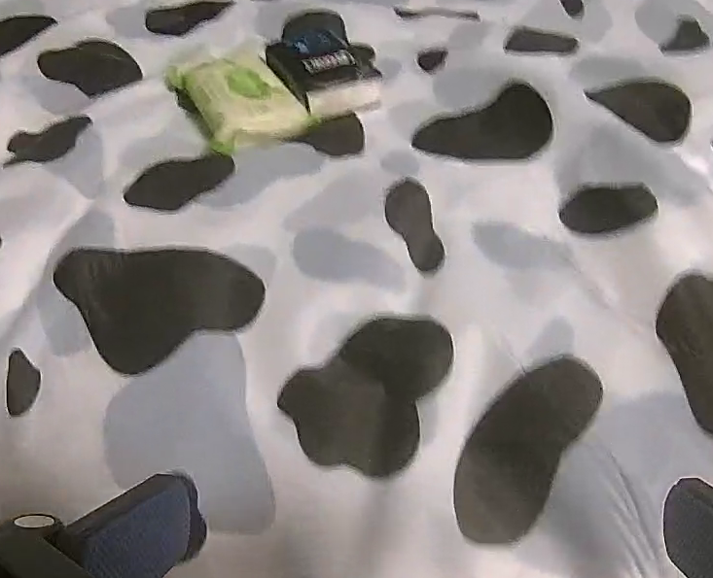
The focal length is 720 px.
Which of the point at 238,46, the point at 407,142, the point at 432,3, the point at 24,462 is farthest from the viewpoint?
the point at 432,3

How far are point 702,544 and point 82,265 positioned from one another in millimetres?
310

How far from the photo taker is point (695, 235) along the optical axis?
325mm

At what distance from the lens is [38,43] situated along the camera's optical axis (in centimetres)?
47.9

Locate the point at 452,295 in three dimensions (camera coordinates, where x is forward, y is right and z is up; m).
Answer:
(0.317, 0.042, -0.003)

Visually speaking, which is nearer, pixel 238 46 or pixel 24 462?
pixel 24 462

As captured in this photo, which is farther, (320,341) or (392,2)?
(392,2)

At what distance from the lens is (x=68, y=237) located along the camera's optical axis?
0.357m

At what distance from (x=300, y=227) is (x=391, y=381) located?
0.104 meters

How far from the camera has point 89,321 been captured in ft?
1.044

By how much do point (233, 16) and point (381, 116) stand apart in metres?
0.171

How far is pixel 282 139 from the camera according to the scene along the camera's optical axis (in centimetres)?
40.8

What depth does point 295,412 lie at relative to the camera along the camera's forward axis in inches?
11.25

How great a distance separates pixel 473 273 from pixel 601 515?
12.5 centimetres

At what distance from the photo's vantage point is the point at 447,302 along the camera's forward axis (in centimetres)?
31.4

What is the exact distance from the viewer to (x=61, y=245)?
0.352 m

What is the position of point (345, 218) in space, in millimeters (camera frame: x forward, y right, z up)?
(359, -5, 35)

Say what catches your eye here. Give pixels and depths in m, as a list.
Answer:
- distant green wipes pack (239,101): 0.405 m
- cow-print duvet (539,266): 0.330 m
